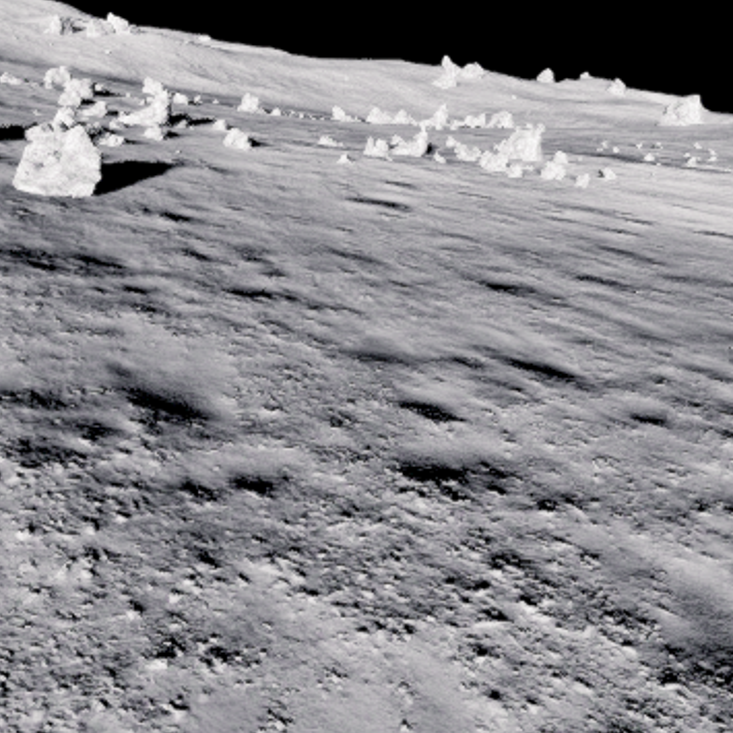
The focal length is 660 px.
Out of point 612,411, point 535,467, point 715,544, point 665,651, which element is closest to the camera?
point 665,651

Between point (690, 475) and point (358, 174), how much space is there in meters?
15.0

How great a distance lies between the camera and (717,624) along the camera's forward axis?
418 centimetres

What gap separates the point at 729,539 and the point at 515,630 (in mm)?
2156

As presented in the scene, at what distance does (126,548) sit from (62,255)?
6.02 meters

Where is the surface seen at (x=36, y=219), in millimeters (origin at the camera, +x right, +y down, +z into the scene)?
(-5198, -2330, 9992)

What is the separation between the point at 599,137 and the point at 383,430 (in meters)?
33.2

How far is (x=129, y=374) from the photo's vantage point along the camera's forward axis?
5.83 metres

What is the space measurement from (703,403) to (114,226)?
28.5ft

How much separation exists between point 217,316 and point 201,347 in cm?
93

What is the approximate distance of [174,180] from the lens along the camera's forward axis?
579 inches

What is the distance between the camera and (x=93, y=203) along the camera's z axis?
1159 cm

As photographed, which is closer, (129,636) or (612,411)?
(129,636)

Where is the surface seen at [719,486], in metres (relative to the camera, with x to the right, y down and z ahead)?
(2.92, 0.96, 5.73)

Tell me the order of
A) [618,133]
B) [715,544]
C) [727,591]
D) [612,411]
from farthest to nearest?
[618,133]
[612,411]
[715,544]
[727,591]

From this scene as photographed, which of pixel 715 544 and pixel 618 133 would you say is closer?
pixel 715 544

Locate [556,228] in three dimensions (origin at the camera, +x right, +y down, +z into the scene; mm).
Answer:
(4345, -3244, 15155)

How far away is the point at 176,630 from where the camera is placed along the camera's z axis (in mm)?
3425

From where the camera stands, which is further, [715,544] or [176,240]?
[176,240]

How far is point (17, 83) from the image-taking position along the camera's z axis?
1267 inches

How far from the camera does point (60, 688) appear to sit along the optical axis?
3020 mm

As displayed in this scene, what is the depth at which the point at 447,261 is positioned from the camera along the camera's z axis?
37.3ft

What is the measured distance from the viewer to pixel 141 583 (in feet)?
12.0
